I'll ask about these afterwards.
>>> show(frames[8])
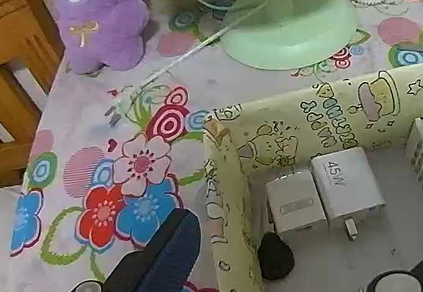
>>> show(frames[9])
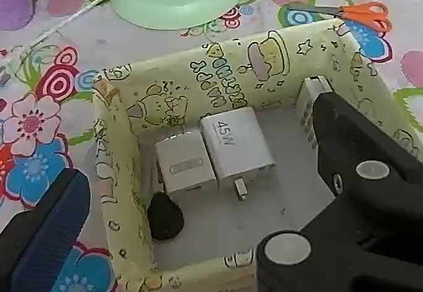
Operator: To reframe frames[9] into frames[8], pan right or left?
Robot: Left
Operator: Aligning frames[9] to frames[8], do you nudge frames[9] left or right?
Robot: Right
